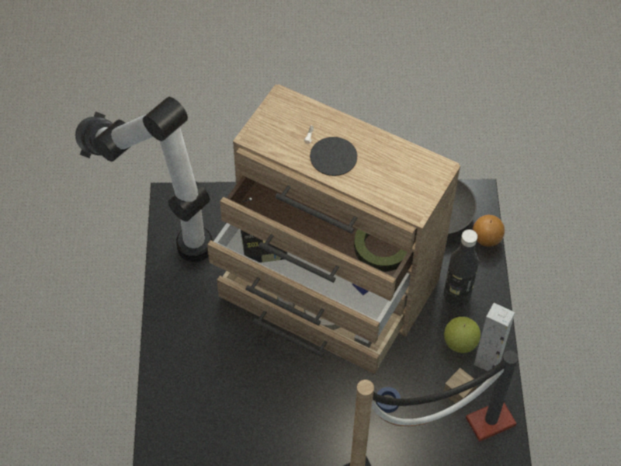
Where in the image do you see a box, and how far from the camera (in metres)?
(494, 337), 2.466 metres

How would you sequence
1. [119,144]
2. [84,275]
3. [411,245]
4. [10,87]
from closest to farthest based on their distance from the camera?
[411,245] → [119,144] → [84,275] → [10,87]

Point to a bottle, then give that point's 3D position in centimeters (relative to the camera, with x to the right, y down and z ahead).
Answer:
(462, 271), at (31.3, 7.9, 255.2)

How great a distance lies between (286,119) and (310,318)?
0.39 metres

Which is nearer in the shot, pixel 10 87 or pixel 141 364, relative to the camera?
pixel 141 364

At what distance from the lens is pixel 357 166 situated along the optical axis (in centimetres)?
235.4

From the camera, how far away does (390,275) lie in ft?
7.69

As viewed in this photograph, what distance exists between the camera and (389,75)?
13.593ft

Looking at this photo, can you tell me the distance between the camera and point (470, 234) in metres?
2.49

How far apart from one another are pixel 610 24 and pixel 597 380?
138.2 centimetres

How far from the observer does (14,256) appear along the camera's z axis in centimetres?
373.9

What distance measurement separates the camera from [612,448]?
3.42m

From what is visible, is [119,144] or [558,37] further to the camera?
[558,37]

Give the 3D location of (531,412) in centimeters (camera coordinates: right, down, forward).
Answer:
(62.0, 50.4, 347.2)

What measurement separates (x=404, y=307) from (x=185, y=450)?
53.3 cm

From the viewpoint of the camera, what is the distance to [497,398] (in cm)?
240.0

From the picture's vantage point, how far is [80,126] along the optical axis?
2645mm

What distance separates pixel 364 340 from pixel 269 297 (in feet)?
0.82

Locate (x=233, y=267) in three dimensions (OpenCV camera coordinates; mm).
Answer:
(-155, 69, 2481)
